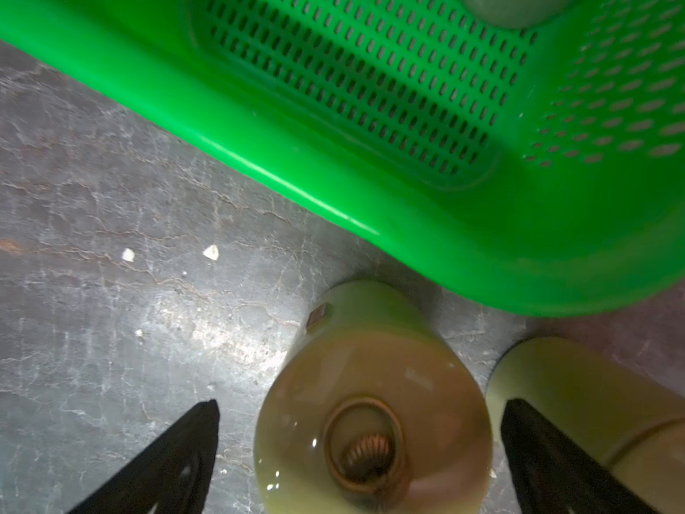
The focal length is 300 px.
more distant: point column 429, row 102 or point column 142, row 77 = point column 429, row 102
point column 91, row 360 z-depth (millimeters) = 189
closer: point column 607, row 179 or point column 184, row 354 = point column 607, row 179
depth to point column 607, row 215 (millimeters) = 93
